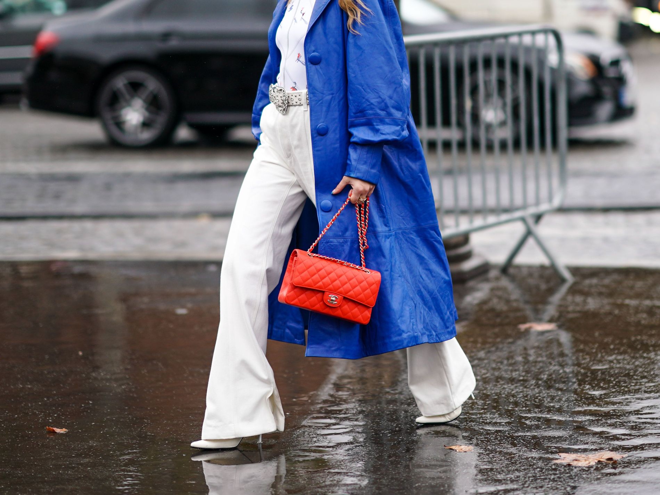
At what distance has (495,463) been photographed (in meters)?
6.70

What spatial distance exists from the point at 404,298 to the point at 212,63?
54.2ft

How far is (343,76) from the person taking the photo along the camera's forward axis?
268 inches

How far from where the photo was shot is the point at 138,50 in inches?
925

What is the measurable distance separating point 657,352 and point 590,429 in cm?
198

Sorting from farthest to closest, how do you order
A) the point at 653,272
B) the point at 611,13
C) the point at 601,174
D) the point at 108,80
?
the point at 611,13
the point at 108,80
the point at 601,174
the point at 653,272

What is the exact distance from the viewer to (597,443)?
702 cm

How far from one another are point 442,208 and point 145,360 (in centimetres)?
296

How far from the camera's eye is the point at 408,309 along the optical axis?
23.0 feet

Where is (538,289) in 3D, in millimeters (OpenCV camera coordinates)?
(1140, 228, 11664)

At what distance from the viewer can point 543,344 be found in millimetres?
9500

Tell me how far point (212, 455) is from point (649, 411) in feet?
5.51

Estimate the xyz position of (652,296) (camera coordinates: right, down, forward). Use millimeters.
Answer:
(1684, 258, 11125)

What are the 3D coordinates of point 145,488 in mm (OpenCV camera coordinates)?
(-556, 723, 6398)

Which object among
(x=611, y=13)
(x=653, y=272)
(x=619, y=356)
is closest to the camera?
(x=619, y=356)

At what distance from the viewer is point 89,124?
29484mm

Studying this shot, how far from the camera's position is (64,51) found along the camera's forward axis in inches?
934

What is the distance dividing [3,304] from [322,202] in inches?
187

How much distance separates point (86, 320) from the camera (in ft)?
35.0

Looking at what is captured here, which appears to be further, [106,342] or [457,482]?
[106,342]

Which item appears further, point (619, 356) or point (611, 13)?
point (611, 13)

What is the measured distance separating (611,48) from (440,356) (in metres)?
16.3

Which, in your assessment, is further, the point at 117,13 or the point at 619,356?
the point at 117,13
